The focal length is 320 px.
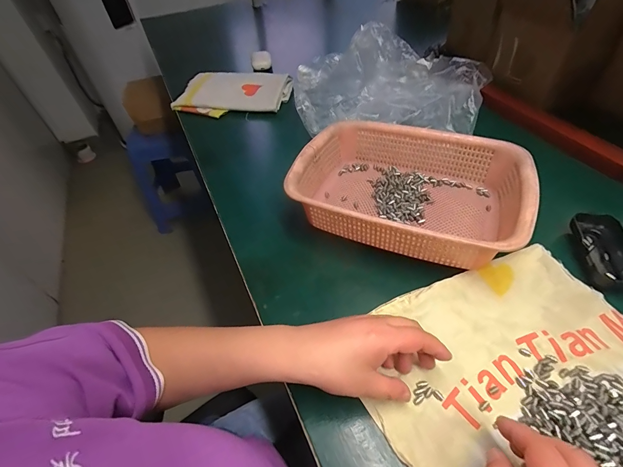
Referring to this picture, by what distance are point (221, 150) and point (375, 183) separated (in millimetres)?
391

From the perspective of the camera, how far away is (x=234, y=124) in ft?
2.353

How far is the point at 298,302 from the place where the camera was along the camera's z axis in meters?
0.391

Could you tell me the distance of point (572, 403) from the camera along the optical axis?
287 mm

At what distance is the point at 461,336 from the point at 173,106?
0.751 meters

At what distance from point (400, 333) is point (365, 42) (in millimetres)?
635

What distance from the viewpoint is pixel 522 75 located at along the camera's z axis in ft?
2.170

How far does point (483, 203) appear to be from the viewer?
0.467m

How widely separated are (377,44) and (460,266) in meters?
0.531

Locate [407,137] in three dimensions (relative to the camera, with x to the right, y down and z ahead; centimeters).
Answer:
(14.9, -14.9, 50.2)

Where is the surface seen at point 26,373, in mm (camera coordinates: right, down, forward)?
(-181, 89, 205)

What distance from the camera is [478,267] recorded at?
15.26 inches

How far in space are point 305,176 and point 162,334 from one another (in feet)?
0.874

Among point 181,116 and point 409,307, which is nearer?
point 409,307

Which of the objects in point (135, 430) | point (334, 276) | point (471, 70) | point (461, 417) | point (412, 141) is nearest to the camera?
point (135, 430)

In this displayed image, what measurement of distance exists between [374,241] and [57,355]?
326mm

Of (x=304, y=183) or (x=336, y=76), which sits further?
(x=336, y=76)

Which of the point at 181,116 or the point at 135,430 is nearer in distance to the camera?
the point at 135,430

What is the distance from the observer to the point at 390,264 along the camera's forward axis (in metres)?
0.407

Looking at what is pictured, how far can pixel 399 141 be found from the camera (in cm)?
51.1

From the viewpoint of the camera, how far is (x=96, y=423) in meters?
0.206

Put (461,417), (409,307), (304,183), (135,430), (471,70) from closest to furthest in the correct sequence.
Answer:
(135,430) < (461,417) < (409,307) < (304,183) < (471,70)

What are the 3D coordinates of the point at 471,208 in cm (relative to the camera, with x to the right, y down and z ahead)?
(22.8, -3.6, 46.0)
